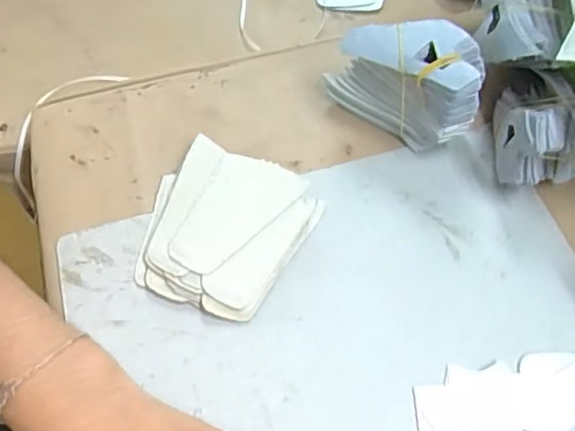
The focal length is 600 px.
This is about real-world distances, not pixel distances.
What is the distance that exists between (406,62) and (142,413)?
24.4 cm

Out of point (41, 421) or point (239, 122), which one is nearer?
point (41, 421)

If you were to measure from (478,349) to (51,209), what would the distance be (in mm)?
280

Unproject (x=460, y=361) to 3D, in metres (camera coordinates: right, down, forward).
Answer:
(0.096, 0.081, 0.331)

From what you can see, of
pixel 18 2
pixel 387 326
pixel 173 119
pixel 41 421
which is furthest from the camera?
pixel 18 2

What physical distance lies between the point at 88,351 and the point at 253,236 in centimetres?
11.4

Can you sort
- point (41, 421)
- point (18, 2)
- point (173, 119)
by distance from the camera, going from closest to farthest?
point (41, 421)
point (173, 119)
point (18, 2)

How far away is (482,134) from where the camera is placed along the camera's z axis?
1.353ft

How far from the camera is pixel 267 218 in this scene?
0.36m

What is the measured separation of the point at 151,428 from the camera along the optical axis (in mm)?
272

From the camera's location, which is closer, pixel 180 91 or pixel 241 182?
pixel 241 182

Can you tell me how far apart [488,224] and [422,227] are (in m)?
0.04

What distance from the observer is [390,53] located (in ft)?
1.18

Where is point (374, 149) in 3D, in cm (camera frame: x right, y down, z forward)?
(6.0, -4.5, 40.7)

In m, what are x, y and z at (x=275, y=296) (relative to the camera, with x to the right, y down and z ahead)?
(-0.007, 0.048, 0.351)

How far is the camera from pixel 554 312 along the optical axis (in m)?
0.34

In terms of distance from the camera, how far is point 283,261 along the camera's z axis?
1.180ft

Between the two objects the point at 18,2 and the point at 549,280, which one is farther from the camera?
the point at 18,2

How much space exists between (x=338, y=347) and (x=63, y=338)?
0.483 ft

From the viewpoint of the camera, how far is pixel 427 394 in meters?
0.32

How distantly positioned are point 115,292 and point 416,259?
0.18 meters

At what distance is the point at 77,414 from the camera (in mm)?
264

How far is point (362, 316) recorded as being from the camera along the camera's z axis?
1.144ft
